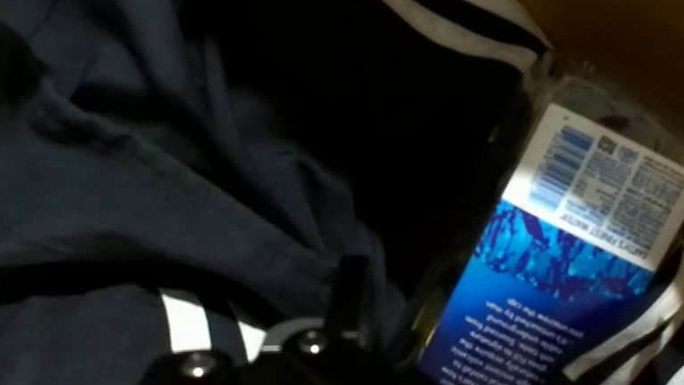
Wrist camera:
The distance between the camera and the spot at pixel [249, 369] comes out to 11.8 centimeters.
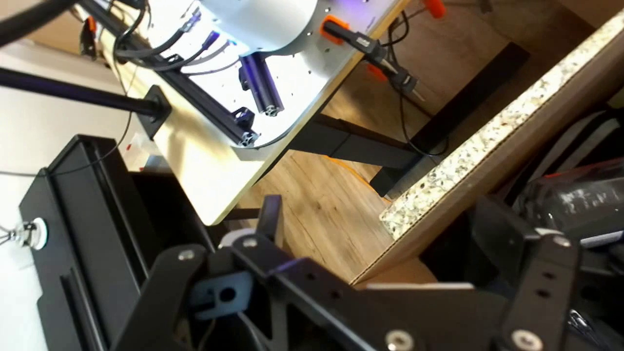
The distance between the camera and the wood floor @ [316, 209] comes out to 165.0 centimeters.
